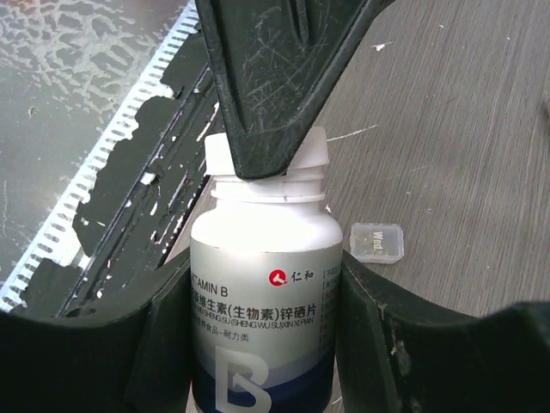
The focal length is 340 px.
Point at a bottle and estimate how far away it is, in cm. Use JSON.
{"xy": [266, 249], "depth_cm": 9.0}
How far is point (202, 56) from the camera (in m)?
0.368
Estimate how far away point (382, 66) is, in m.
0.344
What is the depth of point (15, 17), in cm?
42.1
